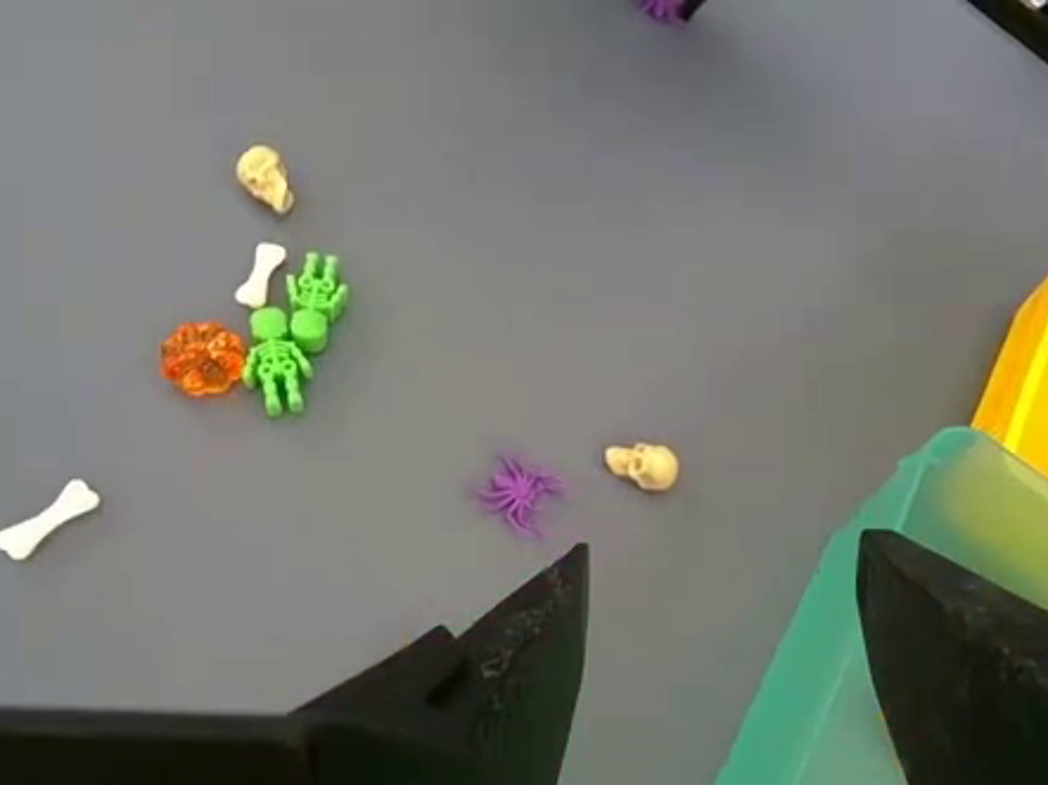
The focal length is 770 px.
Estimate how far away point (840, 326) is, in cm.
32.8
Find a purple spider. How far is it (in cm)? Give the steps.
Position in the image: (520, 487)
Opposite edges: (506, 523), (531, 469)
Size in the image = sqrt((531 - 506)**2 + (523 - 469)**2) = 60 px
Actual size ~ 2.0 cm
Depth = focal length * actual size / size in the image = 770 * 2.0 / 60 = 25.7 cm
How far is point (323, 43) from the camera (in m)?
0.31
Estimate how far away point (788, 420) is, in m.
0.30
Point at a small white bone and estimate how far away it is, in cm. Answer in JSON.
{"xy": [20, 537], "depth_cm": 20.3}
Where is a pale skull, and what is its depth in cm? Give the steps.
Position in the image: (262, 167)
Opposite edges: (244, 153), (293, 202)
Size in the image = sqrt((293 - 244)**2 + (202 - 153)**2) = 69 px
Actual size ~ 2.3 cm
Depth = focal length * actual size / size in the image = 770 * 2.3 / 69 = 25.7 cm
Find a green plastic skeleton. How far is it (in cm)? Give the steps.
Position in the image: (278, 366)
Opposite edges: (247, 358), (312, 367)
Size in the image = sqrt((312 - 247)**2 + (367 - 358)**2) = 66 px
Actual size ~ 2.0 cm
Depth = focal length * actual size / size in the image = 770 * 2.0 / 66 = 23.3 cm
